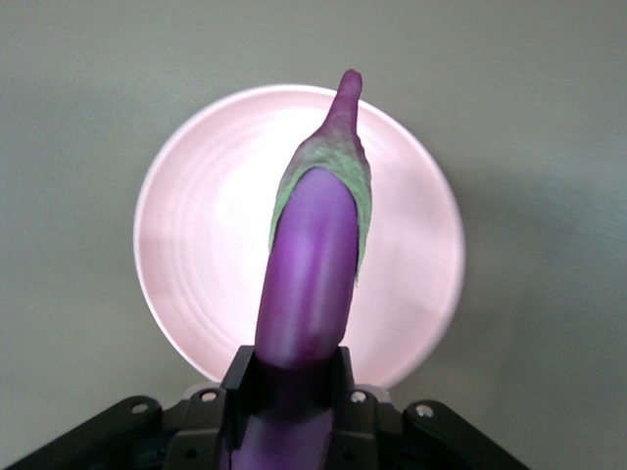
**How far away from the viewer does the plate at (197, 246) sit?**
25.5 centimetres

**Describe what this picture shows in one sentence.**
A black gripper holds a purple eggplant with a green and purple cap over a round pink plate on a plain grey surface.

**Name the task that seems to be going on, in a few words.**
Moving an eggplant to or from a plate

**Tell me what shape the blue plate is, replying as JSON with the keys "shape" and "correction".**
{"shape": "round", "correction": "The plate is pink, not blue."}

